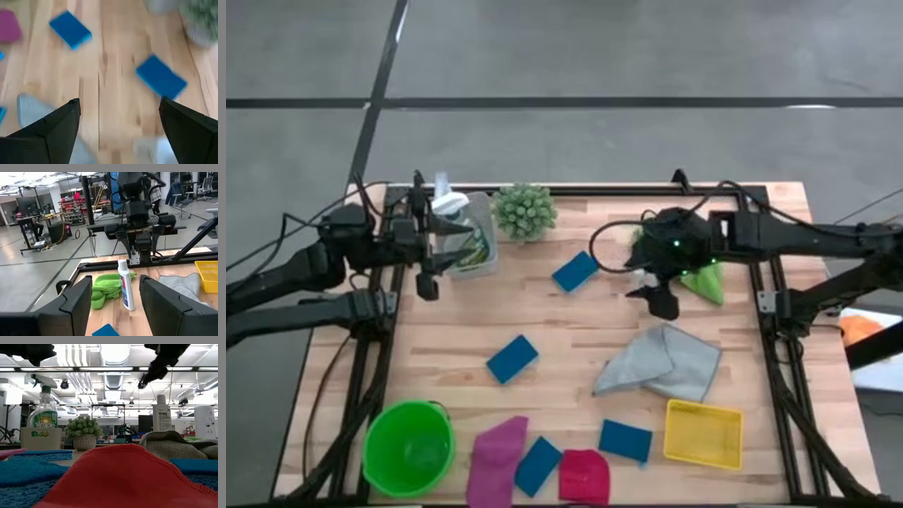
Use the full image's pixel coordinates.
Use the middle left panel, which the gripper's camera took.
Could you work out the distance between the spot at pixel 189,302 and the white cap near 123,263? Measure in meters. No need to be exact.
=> Around 0.39 m.
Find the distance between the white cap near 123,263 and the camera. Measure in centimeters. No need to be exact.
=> About 46 cm from the camera.
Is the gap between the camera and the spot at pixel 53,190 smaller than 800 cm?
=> Yes
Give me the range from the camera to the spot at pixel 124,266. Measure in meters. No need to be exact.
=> The spot at pixel 124,266 sits about 0.46 m away.
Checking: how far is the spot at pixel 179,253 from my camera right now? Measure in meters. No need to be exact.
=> Maybe 0.73 m.
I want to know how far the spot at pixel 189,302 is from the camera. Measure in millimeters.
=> 67 mm, roughly.
